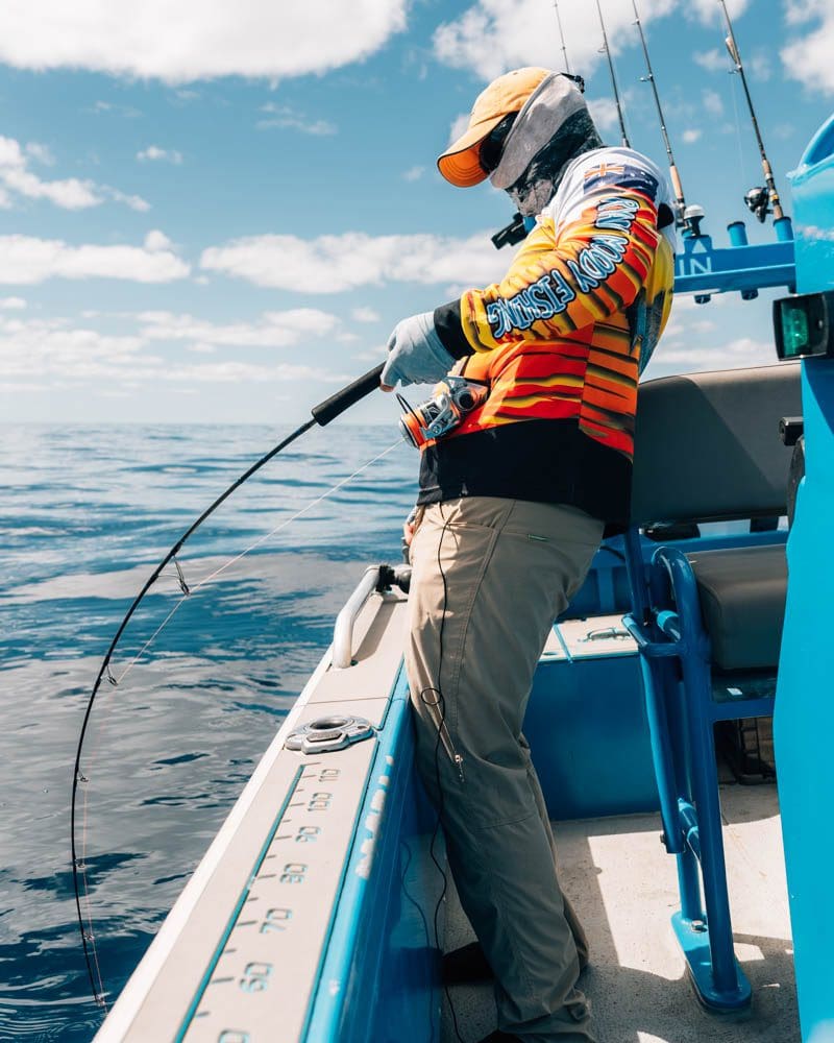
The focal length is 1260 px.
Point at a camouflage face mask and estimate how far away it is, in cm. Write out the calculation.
Location: (544, 144)
Opposite edges: (516, 205), (573, 82)
Apparent size = sqrt((573 - 516)^2 + (205 - 82)^2) = 136 px
Physical size: about 23.5 cm
Distance = focal length * physical size / apparent size = 1260 * 23.5 / 136 = 217.7 cm
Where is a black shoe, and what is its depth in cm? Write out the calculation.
Location: (473, 965)
Opposite edges: (442, 966), (587, 962)
Apparent size = sqrt((587 - 442)^2 + (966 - 962)^2) = 145 px
Physical size: about 27.9 cm
Distance = focal length * physical size / apparent size = 1260 * 27.9 / 145 = 242.4 cm
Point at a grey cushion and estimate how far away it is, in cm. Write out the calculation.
Location: (713, 444)
Opposite edges: (632, 509), (799, 378)
Apparent size = sqrt((799 - 632)^2 + (509 - 378)^2) = 212 px
Physical size: about 41.7 cm
Distance = focal length * physical size / apparent size = 1260 * 41.7 / 212 = 247.8 cm
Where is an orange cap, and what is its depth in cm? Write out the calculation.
Location: (486, 121)
Opposite edges: (446, 179), (529, 66)
Apparent size = sqrt((529 - 446)^2 + (179 - 66)^2) = 140 px
Physical size: about 24.7 cm
Distance = focal length * physical size / apparent size = 1260 * 24.7 / 140 = 222.3 cm
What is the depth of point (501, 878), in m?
2.084
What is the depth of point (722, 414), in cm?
247.5
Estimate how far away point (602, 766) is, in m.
3.058
